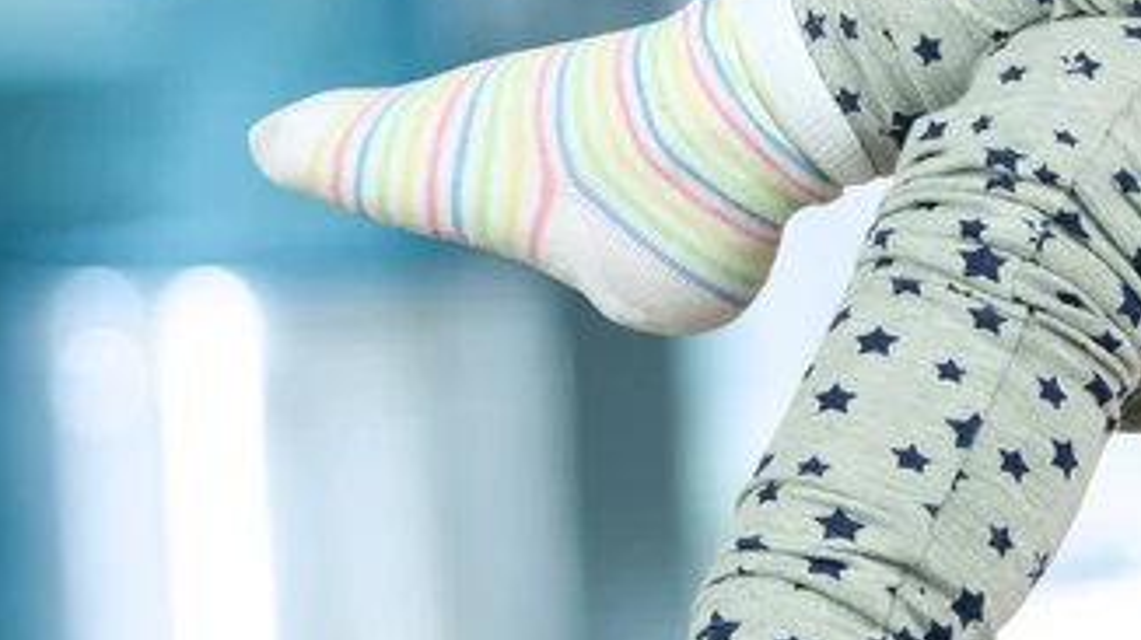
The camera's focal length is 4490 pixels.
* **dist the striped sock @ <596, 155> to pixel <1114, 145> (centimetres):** 14.4
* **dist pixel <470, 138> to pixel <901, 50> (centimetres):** 10.7
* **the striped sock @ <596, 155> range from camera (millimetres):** 1044
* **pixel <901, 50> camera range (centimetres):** 102.4
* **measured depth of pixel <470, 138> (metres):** 1.053
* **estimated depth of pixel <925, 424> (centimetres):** 93.8
